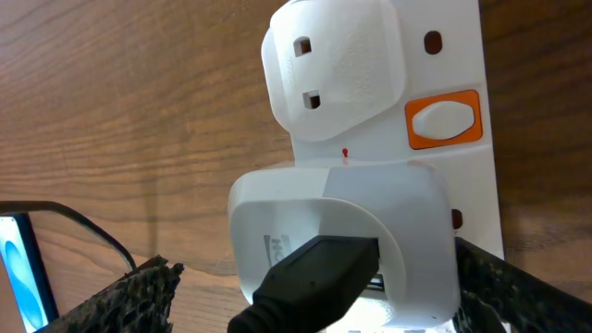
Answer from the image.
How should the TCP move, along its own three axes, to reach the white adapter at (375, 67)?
right 1.0 inches; up 2.4 inches; forward 1.0 inches
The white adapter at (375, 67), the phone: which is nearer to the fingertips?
the white adapter
